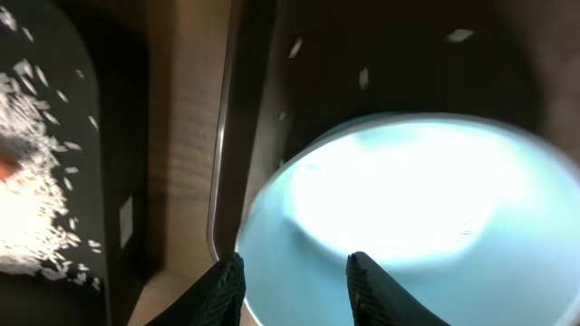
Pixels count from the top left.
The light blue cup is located 8 centimeters from the end effector's fingertips.
